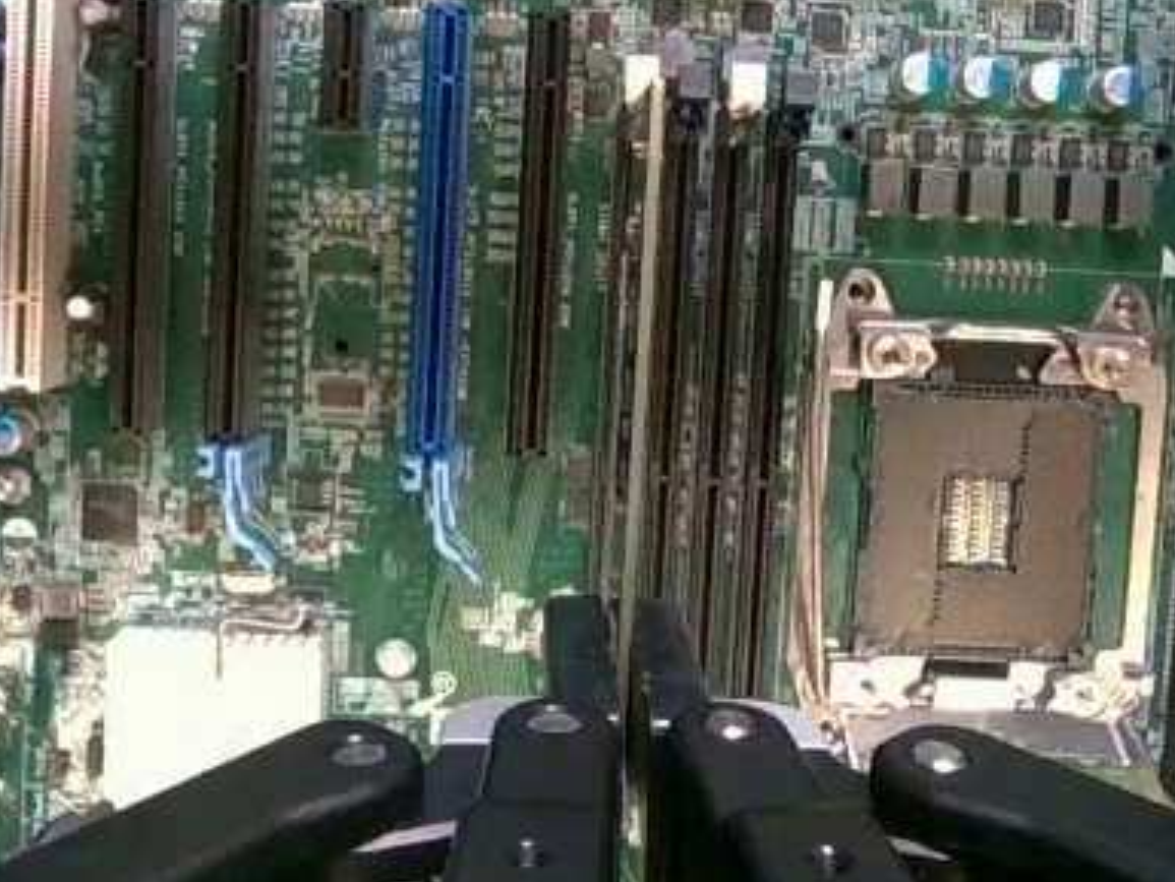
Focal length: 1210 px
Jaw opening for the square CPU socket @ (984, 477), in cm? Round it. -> Approximately 5 cm.
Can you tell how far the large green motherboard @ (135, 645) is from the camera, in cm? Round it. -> I'd estimate 24 cm.
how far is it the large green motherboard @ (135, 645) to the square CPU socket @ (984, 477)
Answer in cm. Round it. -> They're about 18 cm apart.
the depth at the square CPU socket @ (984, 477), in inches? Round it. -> Estimated at 10 in.
